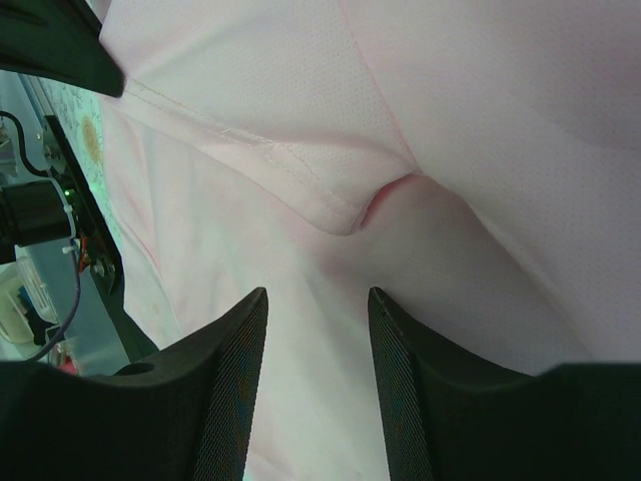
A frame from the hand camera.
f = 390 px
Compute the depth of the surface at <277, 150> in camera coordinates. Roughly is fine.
about 166 mm
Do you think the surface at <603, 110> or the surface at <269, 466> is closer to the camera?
the surface at <603, 110>
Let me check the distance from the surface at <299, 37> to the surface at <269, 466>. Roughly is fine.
about 250 mm
